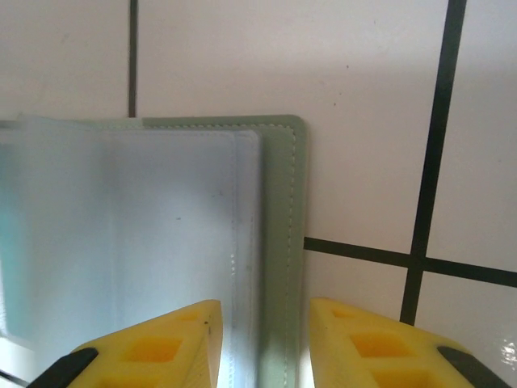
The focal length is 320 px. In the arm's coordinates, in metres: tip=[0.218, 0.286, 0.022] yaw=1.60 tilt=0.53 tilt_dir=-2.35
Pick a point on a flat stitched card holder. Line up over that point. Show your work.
Flat stitched card holder: pixel (281, 242)
Spot straight below the gripper: (275, 303)
Offset right in the image ≈ 0.003 m
Offset up in the image ≈ 0.020 m
Image right, in the arm's axes = (cos(yaw), sin(yaw)) = (cos(1.60), sin(1.60)) = (-0.029, 1.000)
Image up, in the arm's axes = (-sin(yaw), cos(yaw)) = (-1.000, -0.029)
Move = offset right × image right + offset up × image up = 0.003 × (-0.029, 1.000) + 0.020 × (-1.000, -0.029) = (-0.020, 0.002) m
Goal = tip + move = (0.218, 0.286) + (-0.020, 0.002) = (0.198, 0.288) m
Length of the move = √((-0.020)² + 0.002²) = 0.02010 m
Lined up to begin with (within 0.02 m)? 0.02010 ≥ 0.02, so no
